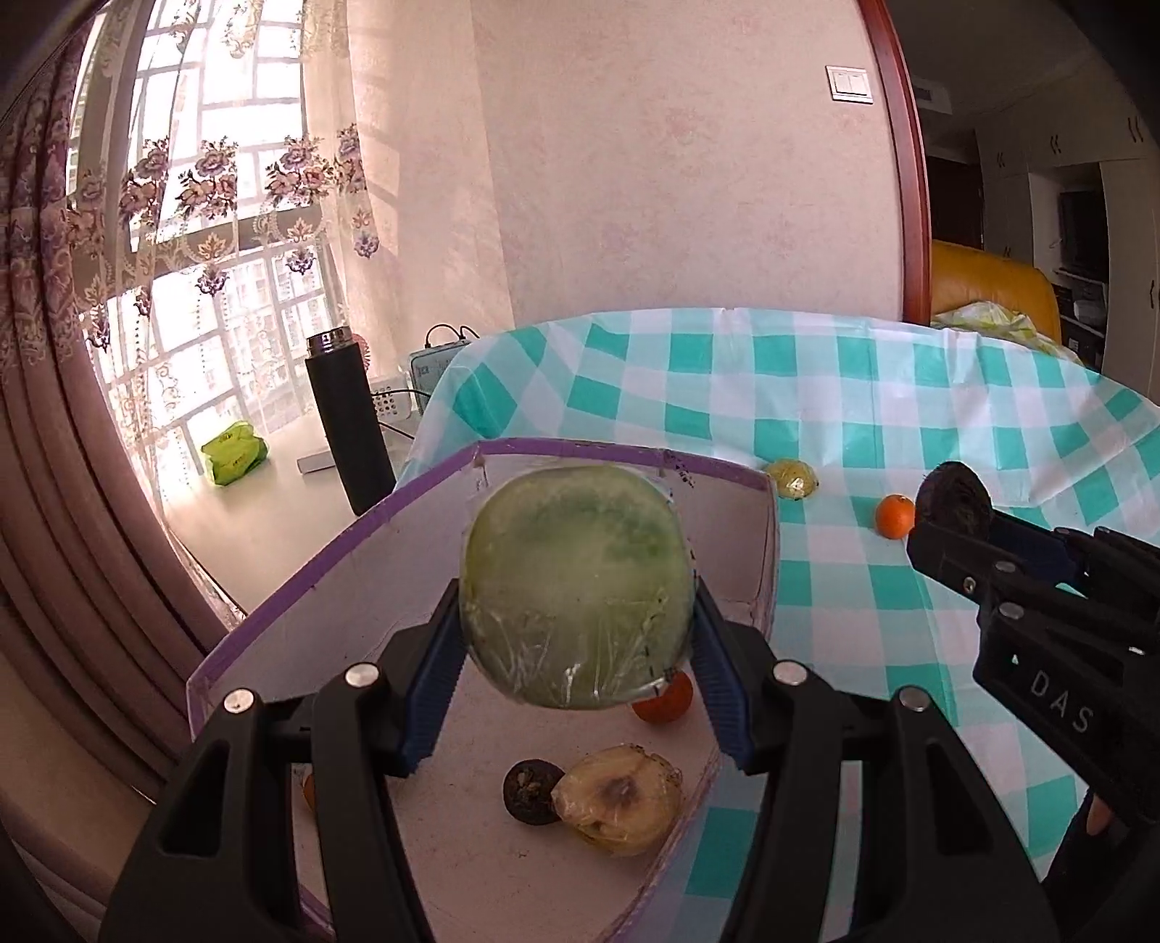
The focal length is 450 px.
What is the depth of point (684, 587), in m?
0.100
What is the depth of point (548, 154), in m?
0.854
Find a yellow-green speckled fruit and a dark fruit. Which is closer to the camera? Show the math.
Yellow-green speckled fruit: pixel (578, 564), depth ≈ 9.6 cm
Dark fruit: pixel (529, 784), depth ≈ 20.1 cm
Comparison: 9.6 < 20.1
Closer: yellow-green speckled fruit
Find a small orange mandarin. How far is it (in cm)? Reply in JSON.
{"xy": [896, 508], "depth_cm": 34.3}
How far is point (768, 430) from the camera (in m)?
0.508
